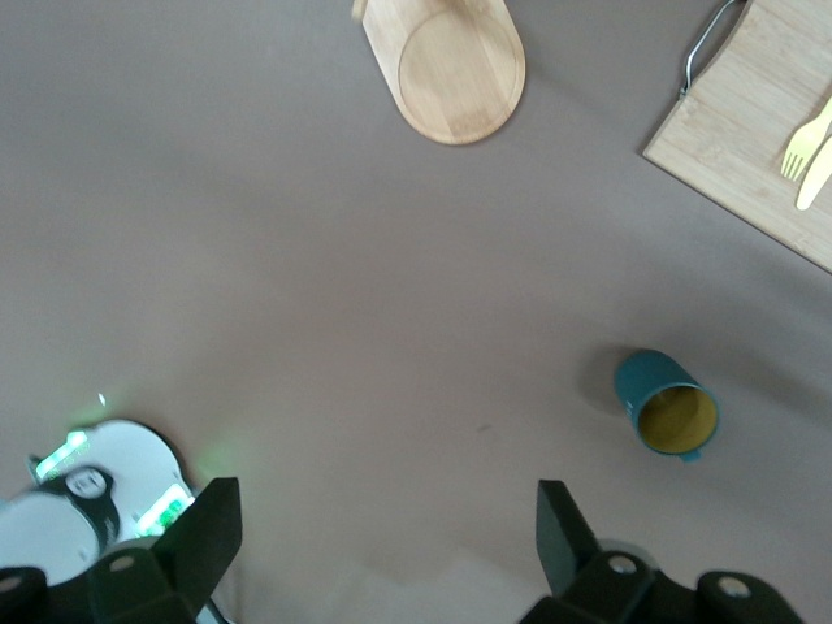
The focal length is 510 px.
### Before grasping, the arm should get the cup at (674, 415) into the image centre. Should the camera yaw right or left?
Right.

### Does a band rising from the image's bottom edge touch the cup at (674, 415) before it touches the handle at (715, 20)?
Yes.

